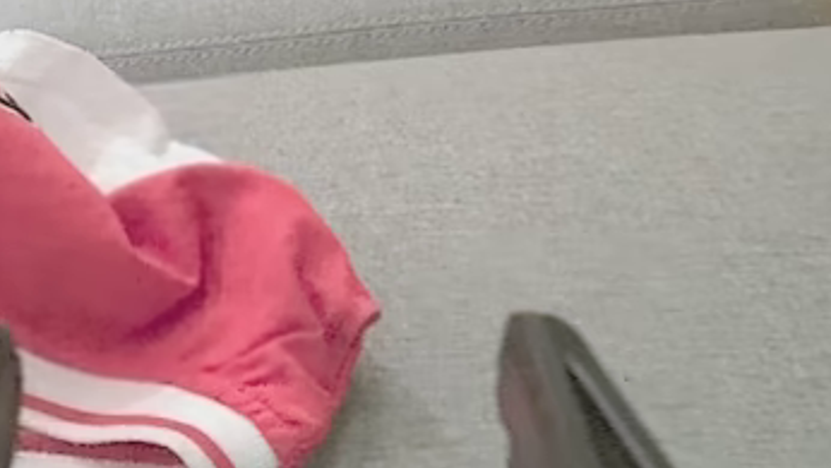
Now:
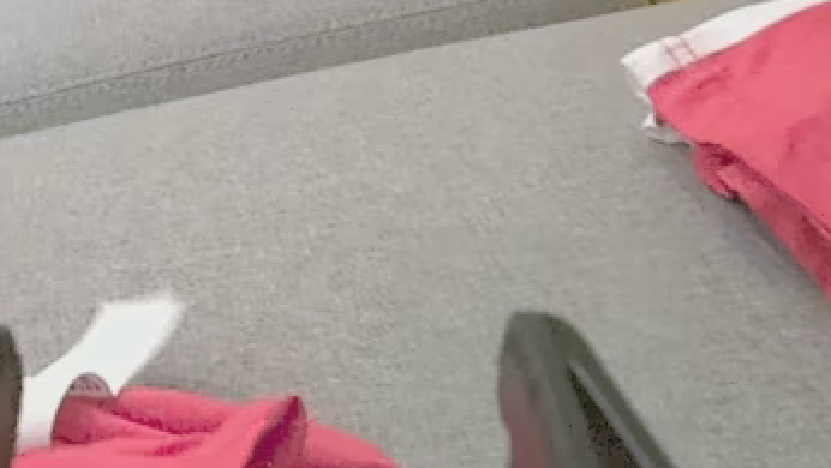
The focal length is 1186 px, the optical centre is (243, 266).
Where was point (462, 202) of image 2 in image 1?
[680, 188]
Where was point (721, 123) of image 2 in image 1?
out of view
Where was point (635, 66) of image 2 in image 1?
out of view
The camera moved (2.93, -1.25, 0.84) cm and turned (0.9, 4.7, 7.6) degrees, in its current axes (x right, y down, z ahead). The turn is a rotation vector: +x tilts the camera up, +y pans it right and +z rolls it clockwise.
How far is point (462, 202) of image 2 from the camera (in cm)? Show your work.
Same point in image 1: (680, 188)
Lens distortion: small
Without the rotation = (680, 188) rotated by (-0.9, -4.7, -7.6) degrees = (560, 159)
Parallax in x = 560 - 462 = 98 px
Pixels from centre = 560 - 243 = 317 px
Depth = (focal length * move right - pixels from centre * move ahead) / parallax = (1186 * 2.93 - 317 * 0.84) / 98 = (3474.98 - 266.28) / 98 = 3208.7 / 98 = 32.7 cm
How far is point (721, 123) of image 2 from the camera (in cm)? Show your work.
Same point in image 1: out of view, so can't triangulate
Depth by eye ~ 29.5 cm
